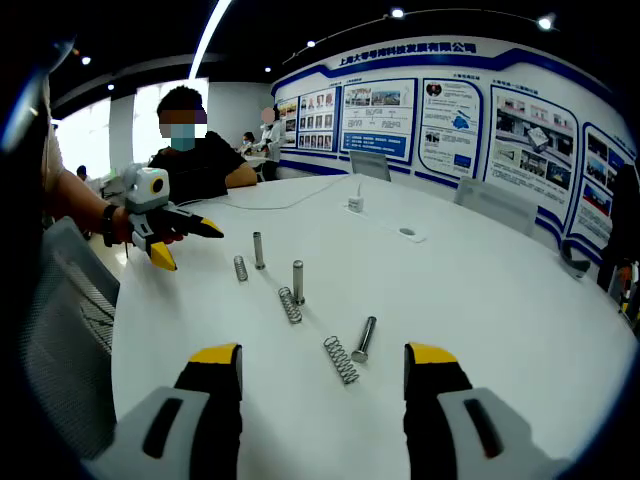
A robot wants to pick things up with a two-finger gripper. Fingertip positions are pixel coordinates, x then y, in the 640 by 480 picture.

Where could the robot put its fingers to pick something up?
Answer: [[283, 274], [306, 300]]

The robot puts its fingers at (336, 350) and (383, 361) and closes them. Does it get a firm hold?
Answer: Yes

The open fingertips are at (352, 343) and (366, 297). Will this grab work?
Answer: No

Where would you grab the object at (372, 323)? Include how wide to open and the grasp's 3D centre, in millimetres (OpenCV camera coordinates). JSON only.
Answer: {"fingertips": [[350, 335], [379, 342]], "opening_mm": 32, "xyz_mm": [44, 97, 205]}

